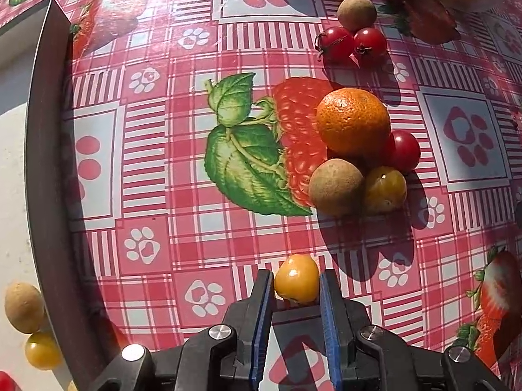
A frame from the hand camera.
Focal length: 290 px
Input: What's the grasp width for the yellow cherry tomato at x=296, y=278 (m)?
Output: approx. 0.018 metres
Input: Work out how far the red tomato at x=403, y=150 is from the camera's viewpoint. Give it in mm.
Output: approx. 134 millimetres
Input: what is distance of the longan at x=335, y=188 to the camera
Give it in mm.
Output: approx. 123 millimetres
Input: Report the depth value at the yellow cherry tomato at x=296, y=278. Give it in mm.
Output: approx. 115 millimetres
